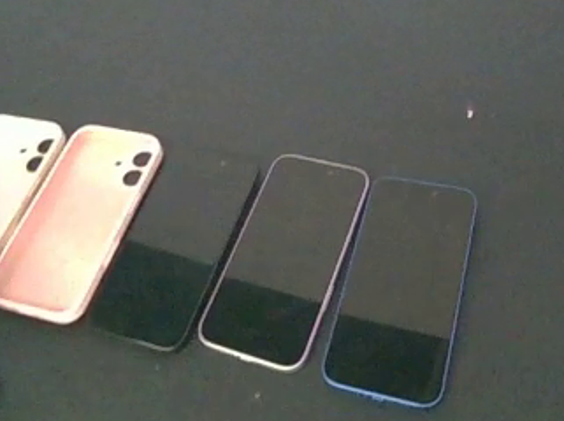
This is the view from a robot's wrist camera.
**Question:** How far is the black phone seen at (159, 281) from the end of the gripper fingers in centimetres? Use a full sentence.
**Answer:** The gap from the gripper tips to the black phone seen at (159, 281) is around 37.0 cm.

